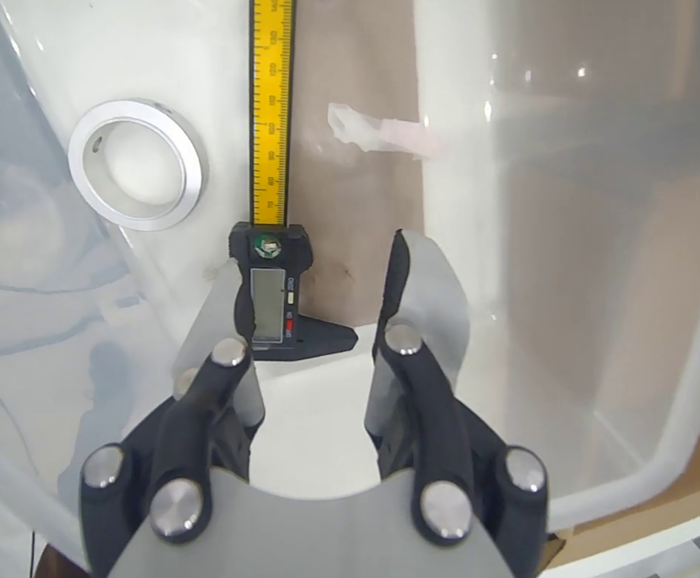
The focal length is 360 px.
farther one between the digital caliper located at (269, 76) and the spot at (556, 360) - The spot at (556, 360).
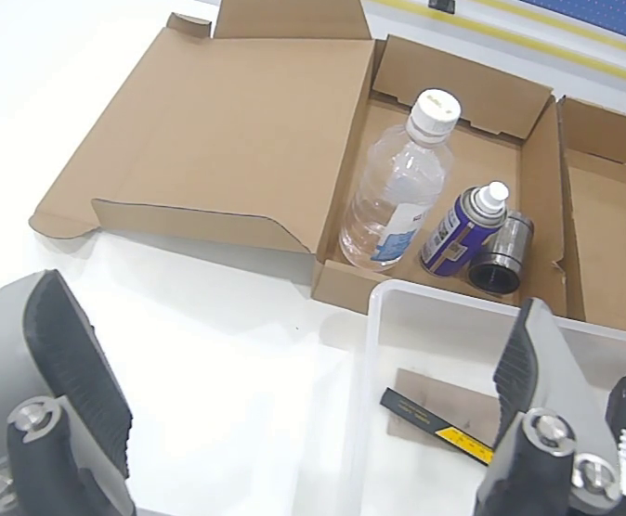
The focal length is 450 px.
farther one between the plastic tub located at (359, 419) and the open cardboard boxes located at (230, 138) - The open cardboard boxes.
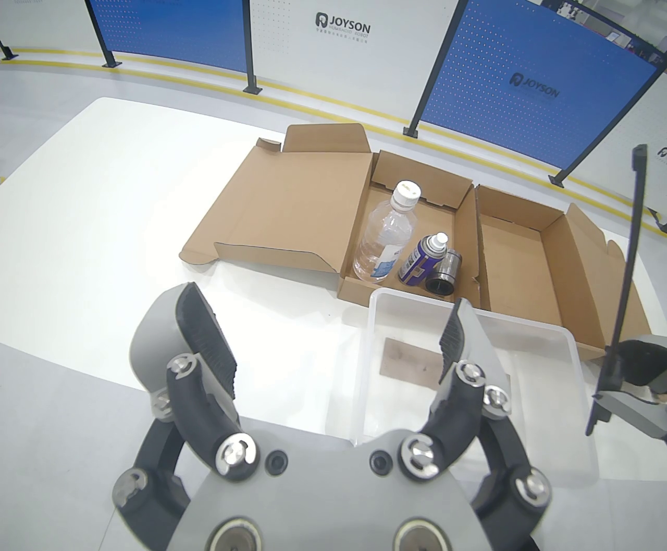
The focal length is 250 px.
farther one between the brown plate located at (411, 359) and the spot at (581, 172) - The spot at (581, 172).
